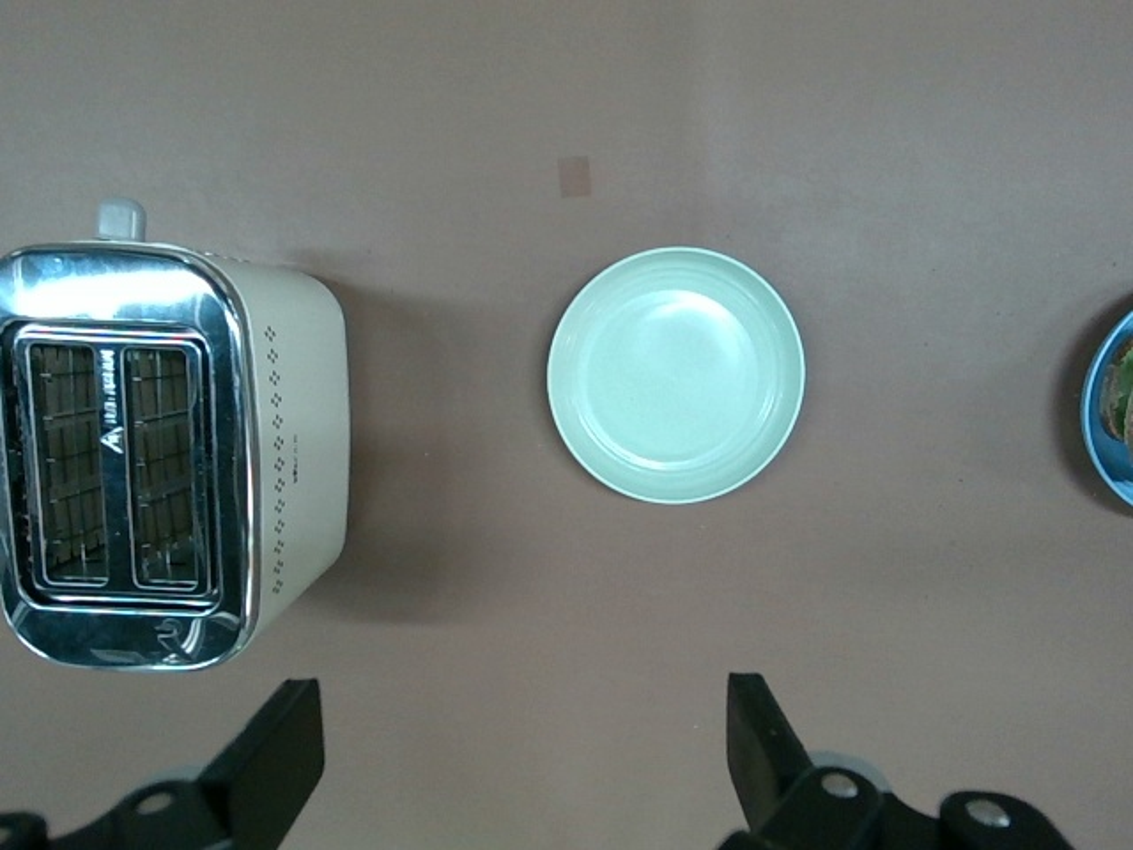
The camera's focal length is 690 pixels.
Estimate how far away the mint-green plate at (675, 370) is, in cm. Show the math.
Physical size ≈ 20.0 cm
Opposite edges: (547, 375), (804, 375)
Size in the image = 804 - 547 = 257 px
Depth = focal length * physical size / size in the image = 690 * 20.0 / 257 = 53.7 cm
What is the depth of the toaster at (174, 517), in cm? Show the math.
Physical size ≈ 24.3 cm
Opposite edges: (174, 247), (174, 668)
Size in the image = 668 - 247 = 421 px
Depth = focal length * physical size / size in the image = 690 * 24.3 / 421 = 39.8 cm
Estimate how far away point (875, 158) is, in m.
0.53
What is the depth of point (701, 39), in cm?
51.7
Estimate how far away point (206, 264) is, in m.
0.37
